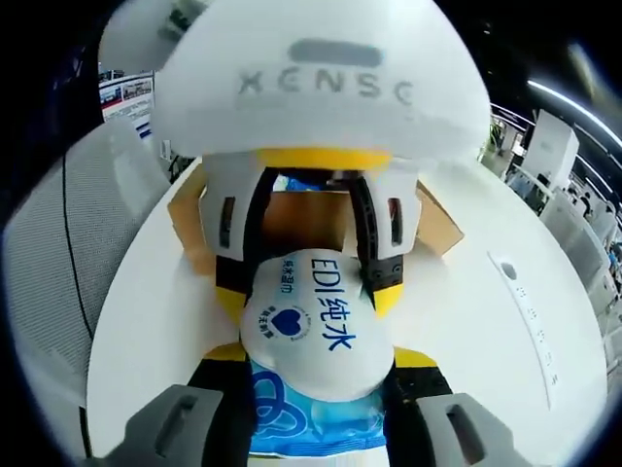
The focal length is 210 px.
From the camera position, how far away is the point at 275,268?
12.7 centimetres

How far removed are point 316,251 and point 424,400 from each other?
11.3 centimetres

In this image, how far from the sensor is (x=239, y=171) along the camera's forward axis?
8.1 centimetres

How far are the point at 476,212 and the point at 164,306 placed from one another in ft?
1.826

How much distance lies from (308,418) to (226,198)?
0.344 feet

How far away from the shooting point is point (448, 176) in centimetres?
47.1

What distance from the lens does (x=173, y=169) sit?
1581 mm

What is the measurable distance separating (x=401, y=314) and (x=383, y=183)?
0.142m

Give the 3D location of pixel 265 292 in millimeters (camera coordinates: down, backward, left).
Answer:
(23, -110, 30)

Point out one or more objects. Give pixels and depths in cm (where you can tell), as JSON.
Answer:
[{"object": "socket strip", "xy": [520, 302]}, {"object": "wet wipes pack", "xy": [311, 326], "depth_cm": 9.1}, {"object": "brown cardboard shoe box", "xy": [301, 212], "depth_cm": 15.7}, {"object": "table", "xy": [486, 321], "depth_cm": 17.4}]

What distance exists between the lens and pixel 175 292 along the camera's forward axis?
17.3cm

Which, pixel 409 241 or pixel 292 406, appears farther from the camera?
pixel 409 241

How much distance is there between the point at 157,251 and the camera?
20.6cm

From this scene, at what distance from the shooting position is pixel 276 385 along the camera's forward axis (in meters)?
0.071

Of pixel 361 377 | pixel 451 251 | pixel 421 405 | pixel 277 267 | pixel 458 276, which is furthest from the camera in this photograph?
pixel 451 251

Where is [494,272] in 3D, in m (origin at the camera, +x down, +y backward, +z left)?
(0.034, -0.229, -0.266)

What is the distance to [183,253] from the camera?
0.210m

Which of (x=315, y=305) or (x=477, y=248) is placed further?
(x=477, y=248)
